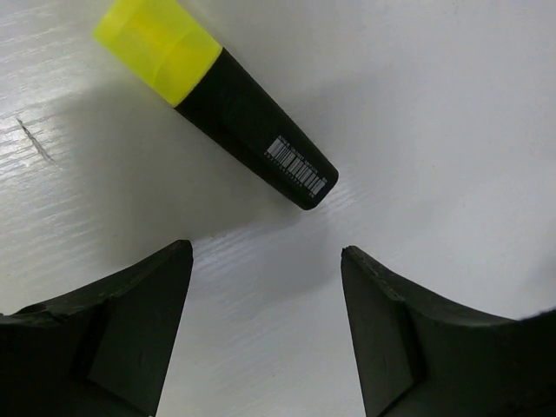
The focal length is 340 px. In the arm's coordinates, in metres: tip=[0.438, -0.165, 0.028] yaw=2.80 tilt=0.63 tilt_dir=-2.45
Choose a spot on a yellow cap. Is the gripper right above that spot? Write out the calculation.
Yellow cap: pixel (165, 50)
Where the gripper would land: (255, 237)
Error right in the picture ≈ -0.034 m
Error up in the picture ≈ 0.078 m
Picture right, in the arm's axes = (cos(yaw), sin(yaw)) = (cos(2.80), sin(2.80)) = (-0.942, 0.335)
Picture up, in the arm's axes = (-sin(yaw), cos(yaw)) = (-0.335, -0.942)
Move = error right · picture right + error up · picture up = -0.034 · (-0.942, 0.335) + 0.078 · (-0.335, -0.942) = (0.006, -0.085) m
New position = tip + move = (0.438, -0.165) + (0.006, -0.085) = (0.444, -0.250) m
Length of the move = √(0.006² + (-0.085)²) = 0.085 m
Lined up (within 0.02 m)? 0.085 ≥ 0.02, so no
